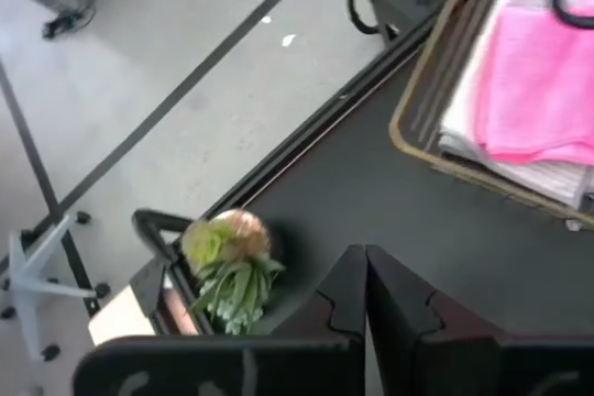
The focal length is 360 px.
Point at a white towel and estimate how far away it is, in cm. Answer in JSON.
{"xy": [528, 169], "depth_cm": 35.9}
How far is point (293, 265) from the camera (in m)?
0.434
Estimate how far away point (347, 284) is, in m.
0.077
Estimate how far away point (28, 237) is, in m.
1.806
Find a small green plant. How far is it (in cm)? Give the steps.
Location: (229, 270)
Edge pixels: (197, 278), (282, 264)
Span in the image = √((282 − 197)² + (278 − 264)²) = 86 px
Physical span ≈ 8.5 cm
Distance from the camera = focal length × physical span ÷ span in the image = 360 × 8.5 ÷ 86 = 35.6 cm
